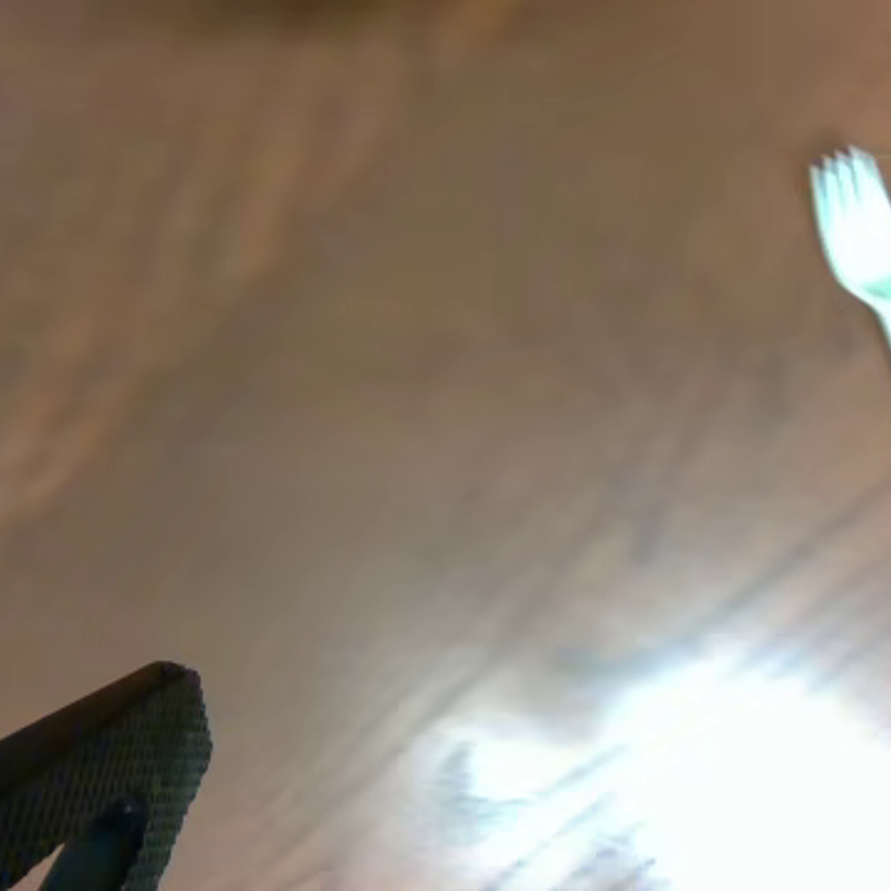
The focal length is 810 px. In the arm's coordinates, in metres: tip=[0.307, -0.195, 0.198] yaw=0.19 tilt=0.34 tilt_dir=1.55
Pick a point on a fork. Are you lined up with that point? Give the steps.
Fork: at (862, 236)
Spot straight below the gripper: (510, 479)
Error right in the image ≈ 0.131 m
Error up in the image ≈ 0.092 m
Image right, in the arm's axes = (cos(yaw), sin(yaw)) = (cos(0.19), sin(0.19)) = (0.982, 0.189)
Image up, in the arm's axes = (-sin(yaw), cos(yaw)) = (-0.189, 0.982)
Move = error right × image right + error up × image up = 0.131 × (0.982, 0.189) + 0.092 × (-0.189, 0.982) = (0.111, 0.115) m
Target = tip + move = (0.307, -0.195) + (0.111, 0.115) = (0.418, -0.080) m
Distance to move = √(0.111² + 0.115²) = 0.160 m
Lined up (within 0.02 m)? 0.160 ≥ 0.02, so no
